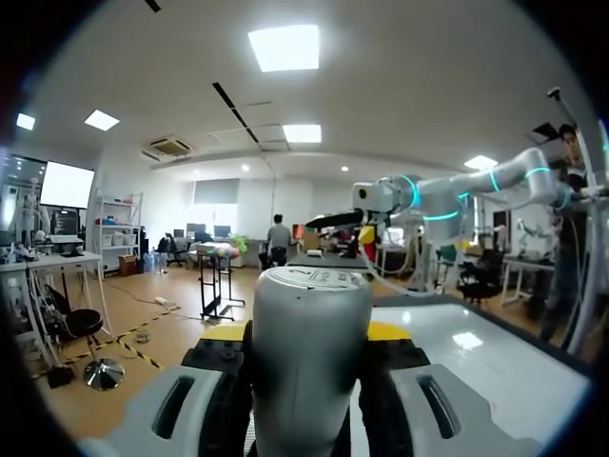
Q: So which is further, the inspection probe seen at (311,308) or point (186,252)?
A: point (186,252)
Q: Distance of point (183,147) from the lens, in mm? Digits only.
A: 3140
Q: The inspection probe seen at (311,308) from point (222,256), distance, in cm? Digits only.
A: 200.1
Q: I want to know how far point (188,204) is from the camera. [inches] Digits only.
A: 199.1
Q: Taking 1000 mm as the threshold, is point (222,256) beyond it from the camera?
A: Yes
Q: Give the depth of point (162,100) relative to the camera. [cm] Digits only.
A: 160.6
